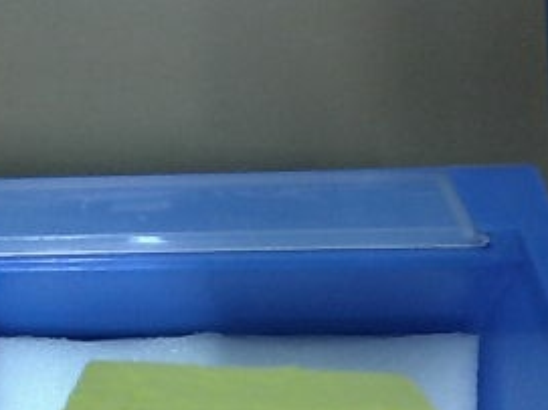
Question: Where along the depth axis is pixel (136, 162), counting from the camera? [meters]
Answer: 0.338

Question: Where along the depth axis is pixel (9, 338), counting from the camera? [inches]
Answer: 11.6

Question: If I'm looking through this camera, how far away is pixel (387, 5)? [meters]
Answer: 0.348

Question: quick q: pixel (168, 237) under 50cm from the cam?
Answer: yes

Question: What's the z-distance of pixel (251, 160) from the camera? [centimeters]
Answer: 34.0

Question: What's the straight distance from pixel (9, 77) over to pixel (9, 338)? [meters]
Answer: 0.101

